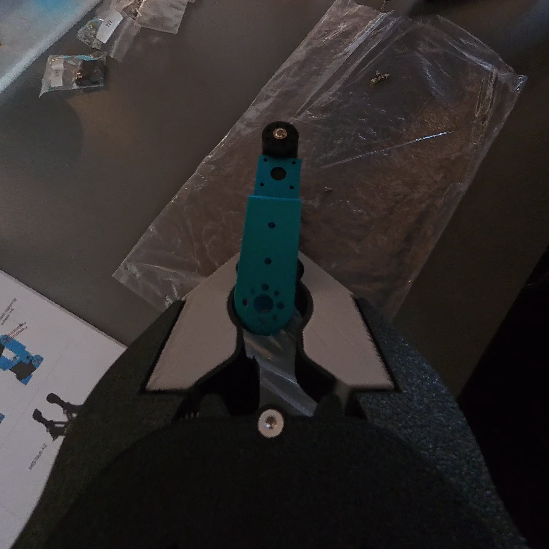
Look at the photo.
Given 5 cm, is the teal metal bracket near 272,237 nearer the camera than that?
Nope
How far away from the viewer does the silver screw near 280,133 sit? Report lengths in centimetres.
12
what depth is the plastic bag near 371,163 at
Report lengths in centimetres.
17
I want the one farther from the camera, the surface at 137,379 or the surface at 445,167.
surface at 445,167
For the surface at 507,6 and the surface at 89,340, whose distance to the camera is larger?
surface at 507,6
For the log: distance between the plastic bag near 371,163 and the teal metal bracket near 272,237? Report lengths in centimetres.
12
What's the depth to the surface at 3,529? Report lengths in centimetres.
13
How far does the camera sit from the surface at 308,153? Report lengths in centimetres.
18
